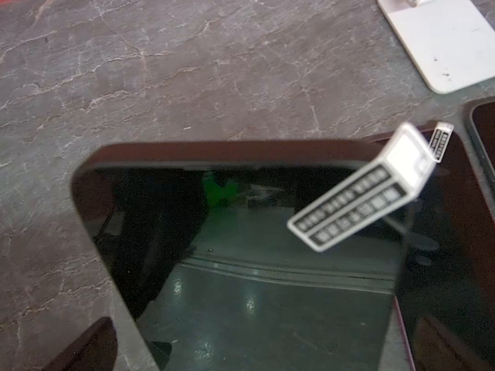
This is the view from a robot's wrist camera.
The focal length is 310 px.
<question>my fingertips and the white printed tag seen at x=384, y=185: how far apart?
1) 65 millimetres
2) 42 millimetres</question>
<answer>1</answer>
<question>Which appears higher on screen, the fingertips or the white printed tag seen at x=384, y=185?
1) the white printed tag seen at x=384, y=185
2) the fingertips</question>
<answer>1</answer>
